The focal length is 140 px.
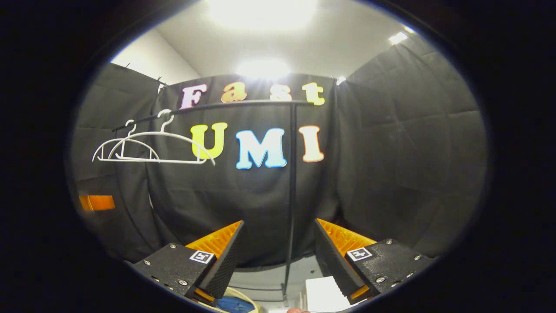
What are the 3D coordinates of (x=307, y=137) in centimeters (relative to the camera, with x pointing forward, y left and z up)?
(110.9, -23.7, 20.5)

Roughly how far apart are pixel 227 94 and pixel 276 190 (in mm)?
1048

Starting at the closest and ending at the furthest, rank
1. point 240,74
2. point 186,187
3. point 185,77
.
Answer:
point 186,187 → point 240,74 → point 185,77

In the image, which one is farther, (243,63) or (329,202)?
(243,63)

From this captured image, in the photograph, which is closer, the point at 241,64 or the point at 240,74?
the point at 240,74

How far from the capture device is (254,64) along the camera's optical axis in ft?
7.953

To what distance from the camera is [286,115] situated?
110.7 centimetres

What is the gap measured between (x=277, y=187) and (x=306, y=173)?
0.844ft

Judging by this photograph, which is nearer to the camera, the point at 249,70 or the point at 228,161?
the point at 228,161

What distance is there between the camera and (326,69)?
2508 mm

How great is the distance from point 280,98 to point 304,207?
1077mm

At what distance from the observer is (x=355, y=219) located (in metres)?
0.823

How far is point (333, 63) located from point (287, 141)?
2.767m

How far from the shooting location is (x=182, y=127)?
1028 millimetres

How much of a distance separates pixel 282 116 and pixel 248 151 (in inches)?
17.17

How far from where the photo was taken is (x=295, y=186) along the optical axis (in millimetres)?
411

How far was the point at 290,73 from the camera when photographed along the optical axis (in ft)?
3.769

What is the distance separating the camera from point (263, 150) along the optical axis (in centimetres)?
106.7

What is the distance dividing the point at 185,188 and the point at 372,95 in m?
1.617

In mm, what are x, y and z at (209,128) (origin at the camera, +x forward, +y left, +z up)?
(1078, 606, 313)

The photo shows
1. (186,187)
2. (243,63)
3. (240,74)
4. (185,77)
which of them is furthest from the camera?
(243,63)

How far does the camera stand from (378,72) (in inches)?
23.37

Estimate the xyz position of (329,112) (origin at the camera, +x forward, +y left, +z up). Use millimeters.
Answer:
(1169, -471, 499)
